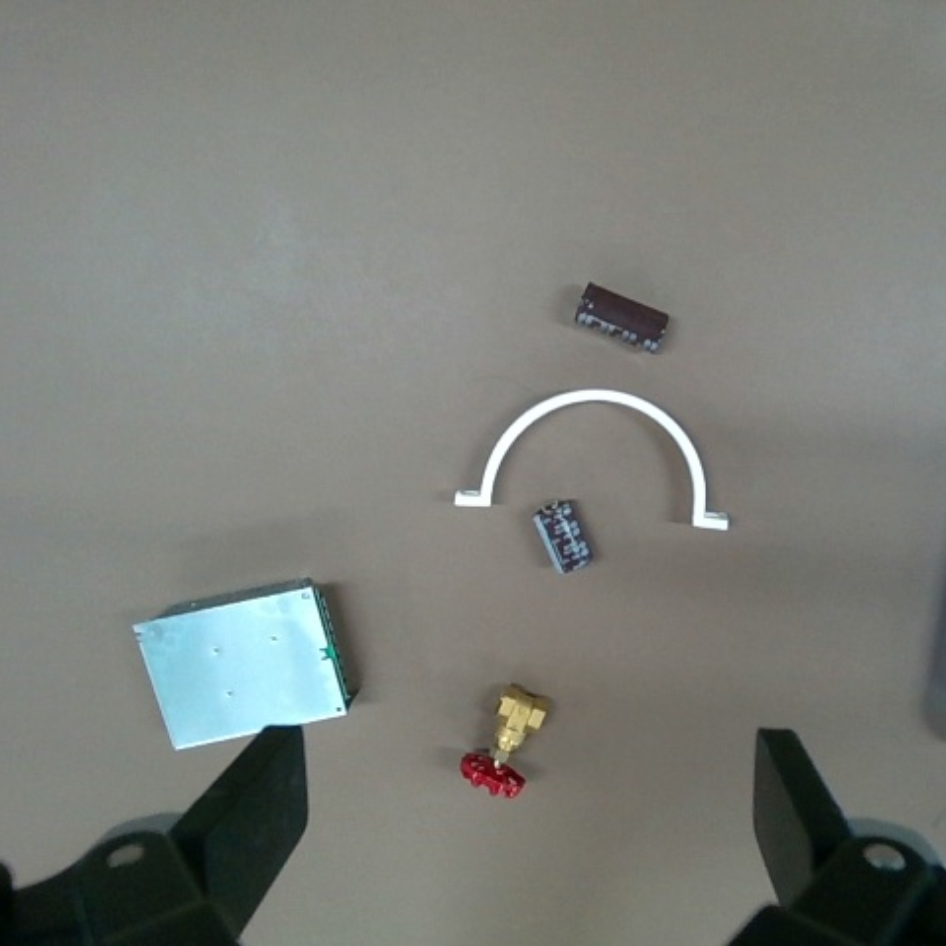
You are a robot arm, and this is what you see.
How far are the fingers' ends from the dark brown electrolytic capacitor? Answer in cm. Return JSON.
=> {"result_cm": 40}
